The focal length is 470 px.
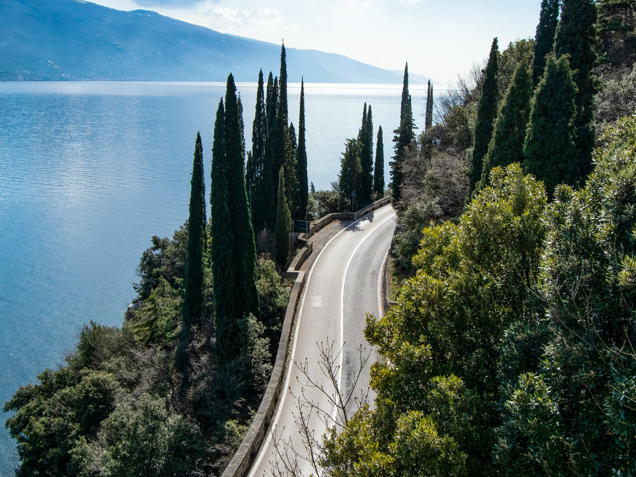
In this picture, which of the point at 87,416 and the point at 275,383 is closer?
the point at 275,383

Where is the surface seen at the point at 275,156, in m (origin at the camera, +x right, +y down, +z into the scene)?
(-3.60, -6.94, 38.94)

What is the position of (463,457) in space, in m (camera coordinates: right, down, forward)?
(2.02, 3.04, 6.66)

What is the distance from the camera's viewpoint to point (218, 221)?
76.4 feet

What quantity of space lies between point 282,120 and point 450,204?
62.0 feet

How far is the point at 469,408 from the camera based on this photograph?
7.34 meters

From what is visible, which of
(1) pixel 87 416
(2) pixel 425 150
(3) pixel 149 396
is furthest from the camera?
(2) pixel 425 150

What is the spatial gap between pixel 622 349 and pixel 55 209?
64170mm

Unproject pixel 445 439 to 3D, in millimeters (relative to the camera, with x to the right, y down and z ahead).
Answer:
(1814, 2856, 6810)

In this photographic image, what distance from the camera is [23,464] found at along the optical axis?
883 inches

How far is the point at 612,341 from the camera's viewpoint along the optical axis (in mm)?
6072

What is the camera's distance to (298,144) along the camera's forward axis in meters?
44.0

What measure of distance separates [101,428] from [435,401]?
57.8 feet

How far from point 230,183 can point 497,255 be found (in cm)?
1742

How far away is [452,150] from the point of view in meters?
31.7

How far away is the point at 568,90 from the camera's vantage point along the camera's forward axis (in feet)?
52.6

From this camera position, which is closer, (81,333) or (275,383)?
(275,383)

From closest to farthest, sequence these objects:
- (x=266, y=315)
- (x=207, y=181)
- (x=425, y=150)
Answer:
(x=266, y=315)
(x=425, y=150)
(x=207, y=181)

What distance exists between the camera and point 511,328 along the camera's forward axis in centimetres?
737

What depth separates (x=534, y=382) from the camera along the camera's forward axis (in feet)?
20.6

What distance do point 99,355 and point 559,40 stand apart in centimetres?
2765

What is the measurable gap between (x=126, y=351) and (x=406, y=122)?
100 feet

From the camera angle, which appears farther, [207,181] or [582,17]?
[207,181]
